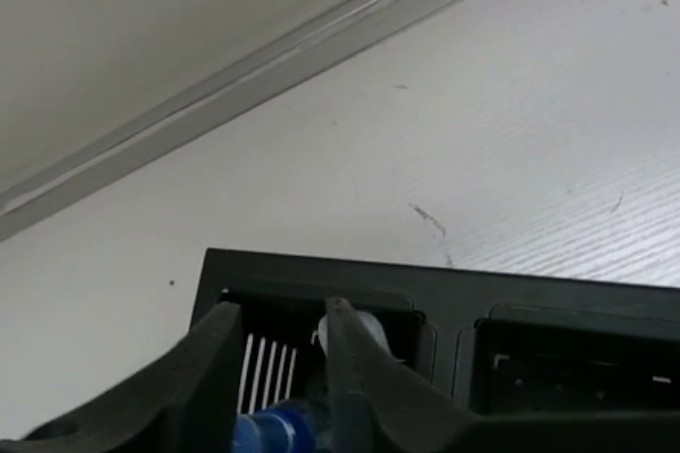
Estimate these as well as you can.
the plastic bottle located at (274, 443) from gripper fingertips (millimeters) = 60
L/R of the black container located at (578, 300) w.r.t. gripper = right
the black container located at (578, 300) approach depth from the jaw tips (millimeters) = 20
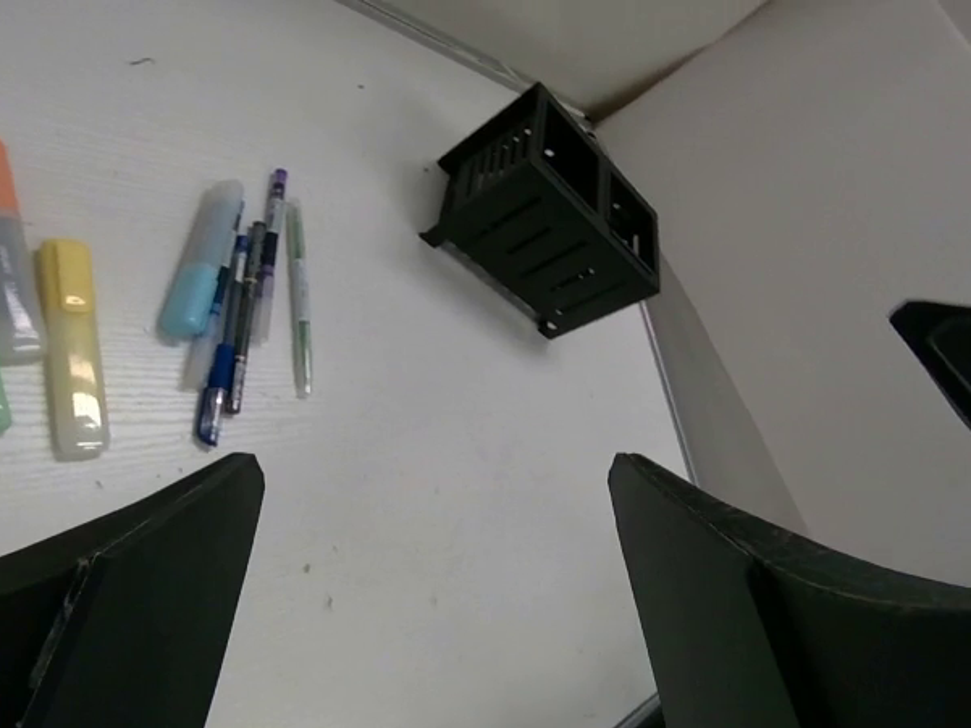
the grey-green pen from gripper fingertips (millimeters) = 326
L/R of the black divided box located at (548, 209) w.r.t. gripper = right
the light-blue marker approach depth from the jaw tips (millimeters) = 230
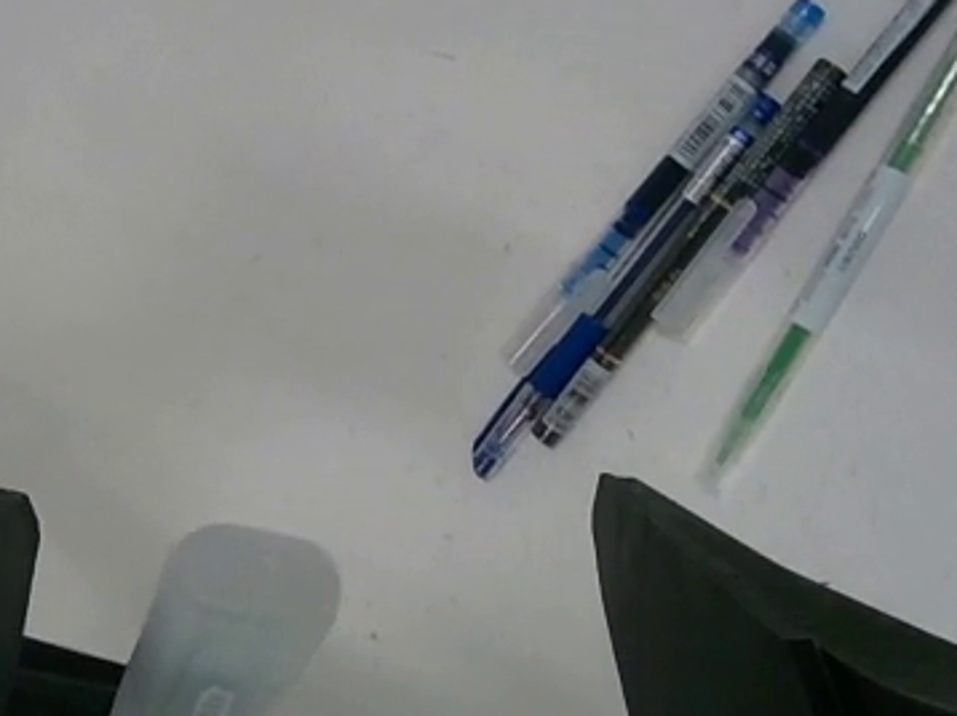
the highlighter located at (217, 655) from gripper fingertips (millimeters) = 24
